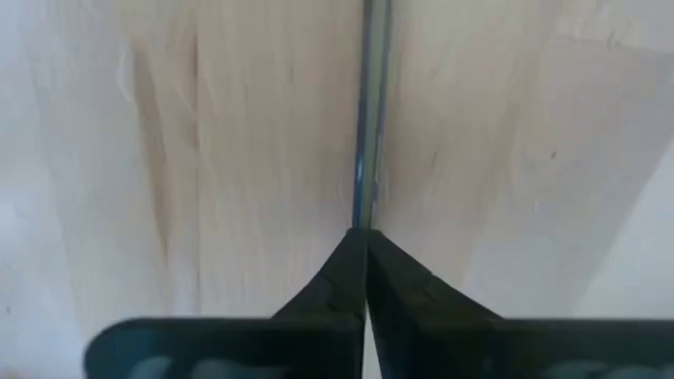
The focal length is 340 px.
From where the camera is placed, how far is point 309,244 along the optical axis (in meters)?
0.118

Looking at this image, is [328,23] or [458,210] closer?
[328,23]

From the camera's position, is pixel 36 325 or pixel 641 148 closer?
pixel 641 148

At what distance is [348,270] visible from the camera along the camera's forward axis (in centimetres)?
7.4

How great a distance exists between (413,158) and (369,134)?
0.052 ft

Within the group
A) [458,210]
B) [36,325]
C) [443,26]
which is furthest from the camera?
[36,325]

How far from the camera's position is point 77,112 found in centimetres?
10.2

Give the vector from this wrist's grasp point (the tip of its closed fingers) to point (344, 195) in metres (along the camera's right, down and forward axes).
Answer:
(-0.008, -0.017, 0.001)

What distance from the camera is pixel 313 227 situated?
116mm

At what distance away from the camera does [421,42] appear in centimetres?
9.2

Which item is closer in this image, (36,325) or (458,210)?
(458,210)

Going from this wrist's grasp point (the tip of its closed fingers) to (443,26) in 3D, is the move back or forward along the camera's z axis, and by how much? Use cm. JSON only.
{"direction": "back", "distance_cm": 1.9}

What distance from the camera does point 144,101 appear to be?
100mm

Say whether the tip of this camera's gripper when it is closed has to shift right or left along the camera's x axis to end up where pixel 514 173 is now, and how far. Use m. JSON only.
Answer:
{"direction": "right", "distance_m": 0.045}

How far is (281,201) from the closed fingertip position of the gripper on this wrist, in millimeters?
33

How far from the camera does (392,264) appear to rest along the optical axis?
78mm

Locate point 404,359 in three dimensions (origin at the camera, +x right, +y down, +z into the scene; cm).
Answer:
(1.3, 3.3, 6.6)

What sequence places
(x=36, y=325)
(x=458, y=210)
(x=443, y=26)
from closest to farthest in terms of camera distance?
(x=443, y=26) → (x=458, y=210) → (x=36, y=325)

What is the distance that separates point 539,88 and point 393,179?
0.048 m

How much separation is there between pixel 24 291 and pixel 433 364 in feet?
0.518

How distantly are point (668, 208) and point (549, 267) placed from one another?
0.040 m

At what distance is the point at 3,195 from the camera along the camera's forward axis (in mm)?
114

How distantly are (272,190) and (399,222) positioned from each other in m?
0.043

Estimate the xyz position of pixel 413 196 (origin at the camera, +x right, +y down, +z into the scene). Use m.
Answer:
(0.025, 0.002, 0.110)

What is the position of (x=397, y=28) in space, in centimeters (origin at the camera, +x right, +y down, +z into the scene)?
(1.6, -4.3, 9.0)

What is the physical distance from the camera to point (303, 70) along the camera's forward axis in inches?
3.76

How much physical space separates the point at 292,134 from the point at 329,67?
0.073 feet
